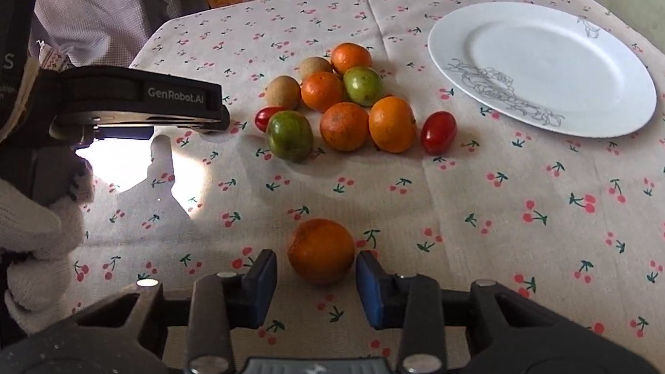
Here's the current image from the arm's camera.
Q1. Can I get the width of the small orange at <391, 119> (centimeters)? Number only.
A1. 2.7

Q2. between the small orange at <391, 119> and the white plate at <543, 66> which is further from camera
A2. white plate

